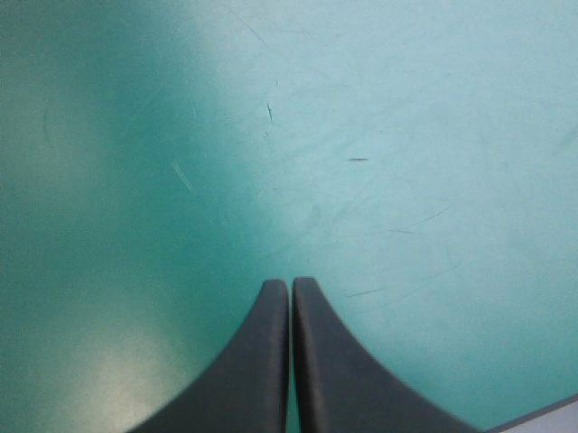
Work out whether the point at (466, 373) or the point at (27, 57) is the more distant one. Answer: the point at (27, 57)
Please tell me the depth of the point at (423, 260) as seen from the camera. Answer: 19.7 centimetres
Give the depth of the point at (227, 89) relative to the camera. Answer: 22.1 centimetres
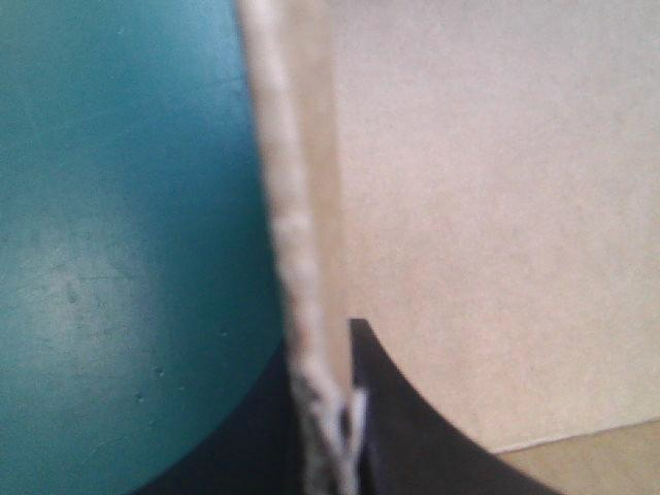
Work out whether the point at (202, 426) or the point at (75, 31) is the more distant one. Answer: the point at (202, 426)
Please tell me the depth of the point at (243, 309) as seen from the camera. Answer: 19.6 centimetres
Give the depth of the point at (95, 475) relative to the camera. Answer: 21.3 centimetres
